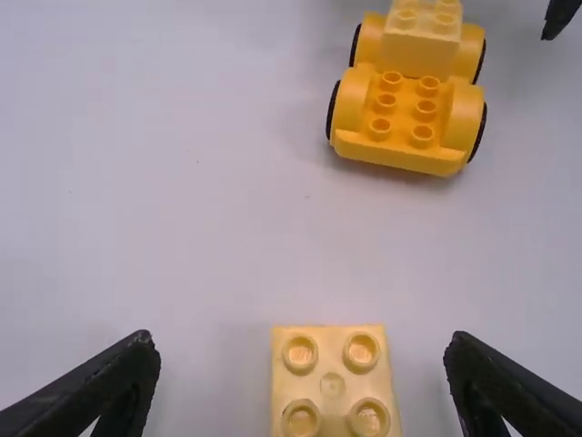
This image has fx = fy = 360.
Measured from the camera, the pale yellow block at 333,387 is 3.6 in away.
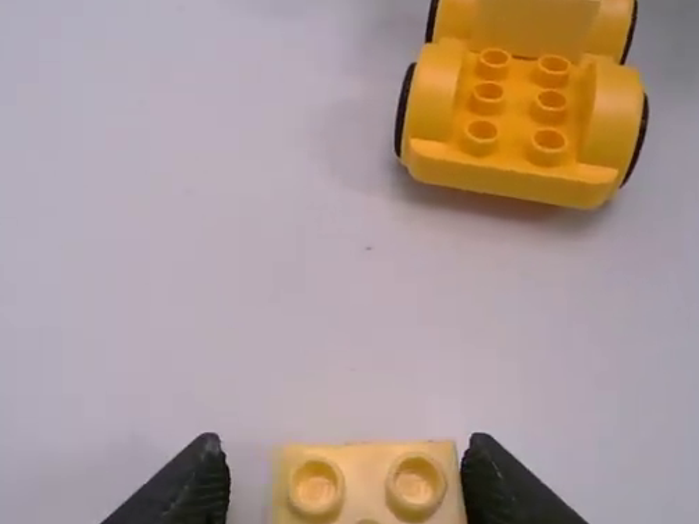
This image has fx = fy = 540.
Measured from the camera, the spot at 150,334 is 5.1 in away.
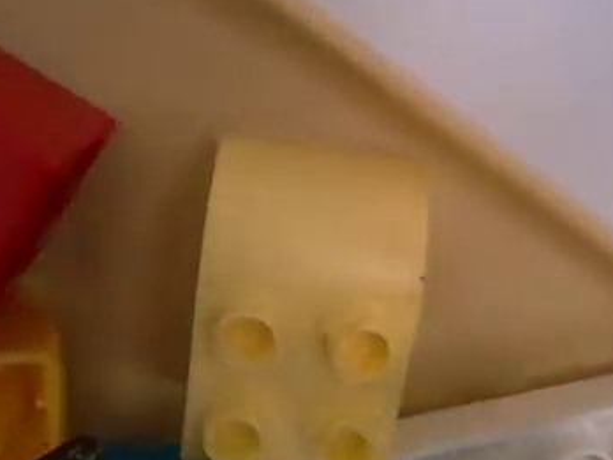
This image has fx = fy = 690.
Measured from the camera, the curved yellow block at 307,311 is 3.8 in away.
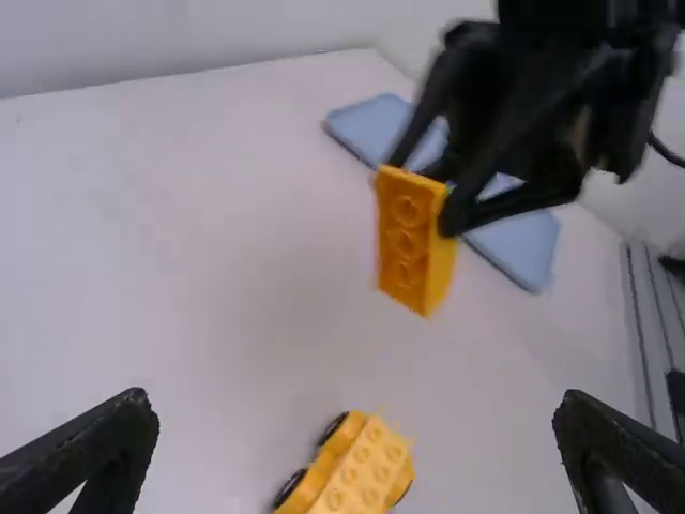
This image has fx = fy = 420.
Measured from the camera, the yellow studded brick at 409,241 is 7.0 in away.
